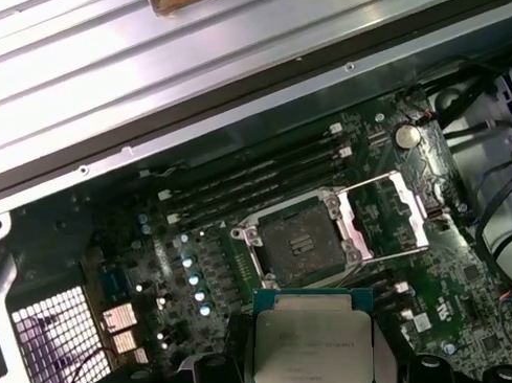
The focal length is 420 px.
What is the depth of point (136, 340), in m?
0.32
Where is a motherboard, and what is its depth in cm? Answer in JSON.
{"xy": [352, 199], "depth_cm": 34.4}
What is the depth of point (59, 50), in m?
0.38
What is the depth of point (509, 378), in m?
0.10
